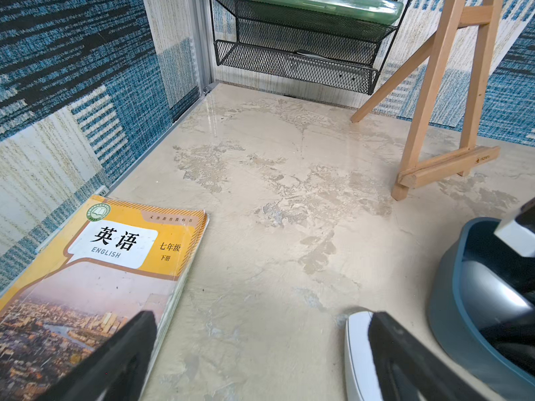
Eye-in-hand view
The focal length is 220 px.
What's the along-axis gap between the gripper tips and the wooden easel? I'd say 22.5 centimetres.
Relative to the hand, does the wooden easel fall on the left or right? That's right.
